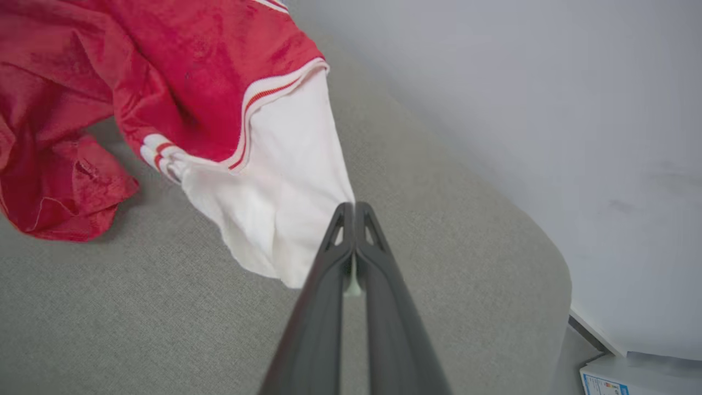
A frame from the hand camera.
What's the range from the camera to the white box @ column 630, row 378?
[A] 63.9 cm
[B] 101.1 cm
=> A
Say the depth of the point at column 581, row 260.
[A] 97.8 cm
[B] 57.2 cm
=> B
How far does the point at column 583, row 121 lie from the point of view of this shot?
[A] 85.7 cm
[B] 39.2 cm
=> B
Could you check if the point at column 193, row 282 is closer to the camera than 10 cm?
[A] Yes
[B] No
=> B
The white box @ column 630, row 378 to the point at column 193, row 282, how far?
[A] 26.2 cm
[B] 104.3 cm
[C] 52.2 cm
=> B
Which one is more distant from the lens: the point at column 457, row 145 or the point at column 507, row 235?
[A] the point at column 457, row 145
[B] the point at column 507, row 235
=> A
